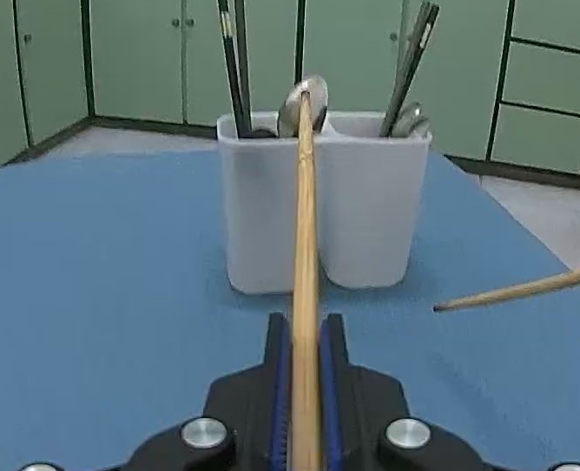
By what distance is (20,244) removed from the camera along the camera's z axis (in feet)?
1.476

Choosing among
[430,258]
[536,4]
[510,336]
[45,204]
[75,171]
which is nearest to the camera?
[510,336]

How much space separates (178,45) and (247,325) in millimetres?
1856

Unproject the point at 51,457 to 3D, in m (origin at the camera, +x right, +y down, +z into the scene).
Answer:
(-0.134, 0.126, 0.261)

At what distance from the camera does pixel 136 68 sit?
6.852 ft

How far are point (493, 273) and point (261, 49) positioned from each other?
167.1 cm

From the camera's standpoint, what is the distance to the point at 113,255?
44.5 centimetres

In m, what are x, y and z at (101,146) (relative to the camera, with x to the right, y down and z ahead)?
(-0.770, -0.356, 2.058)

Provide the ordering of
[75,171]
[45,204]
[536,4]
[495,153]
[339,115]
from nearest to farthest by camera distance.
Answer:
[339,115]
[45,204]
[75,171]
[536,4]
[495,153]

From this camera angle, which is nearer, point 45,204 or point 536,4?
point 45,204

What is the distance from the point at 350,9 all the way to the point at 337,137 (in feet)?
5.197

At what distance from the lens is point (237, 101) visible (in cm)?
39.8

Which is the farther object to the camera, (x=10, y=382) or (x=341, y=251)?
(x=341, y=251)

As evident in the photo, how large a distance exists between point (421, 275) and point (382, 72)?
1.548 m

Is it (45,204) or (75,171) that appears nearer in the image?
(45,204)

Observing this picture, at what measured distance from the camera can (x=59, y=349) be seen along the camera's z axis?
0.338m

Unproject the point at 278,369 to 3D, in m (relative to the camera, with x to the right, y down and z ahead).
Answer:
(-0.002, 0.026, 0.101)

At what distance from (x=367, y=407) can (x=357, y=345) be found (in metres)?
0.275

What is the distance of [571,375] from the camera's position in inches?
12.96

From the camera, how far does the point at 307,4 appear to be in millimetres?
1786

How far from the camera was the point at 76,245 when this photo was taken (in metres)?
0.454

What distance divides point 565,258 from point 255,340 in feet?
4.472

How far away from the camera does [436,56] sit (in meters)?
1.756
